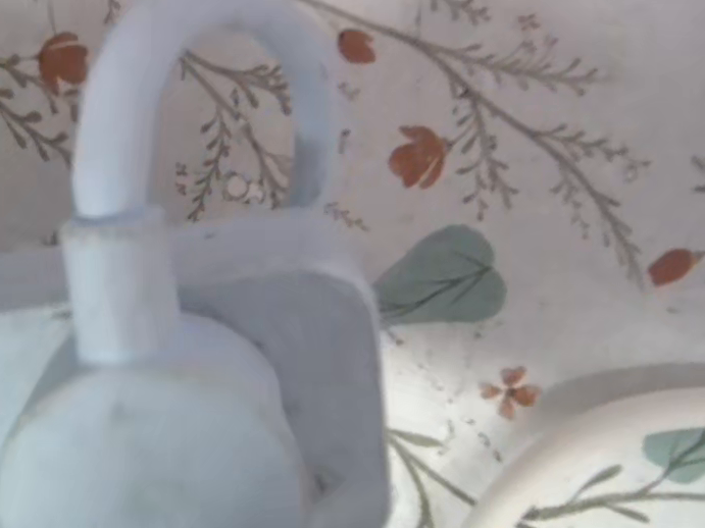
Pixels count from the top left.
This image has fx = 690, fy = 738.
<question>What depth would a depth sensor at the camera report for the point at (549, 418)?</question>
<answer>approx. 15.7 cm</answer>
<question>please estimate depth for the point at (483, 260)</question>
<answer>approx. 15.1 cm</answer>
<question>What depth would a depth sensor at the camera report for the point at (435, 154)?</question>
<answer>approx. 14.8 cm</answer>
<question>depth of the point at (210, 99)</question>
<answer>approx. 14.3 cm</answer>
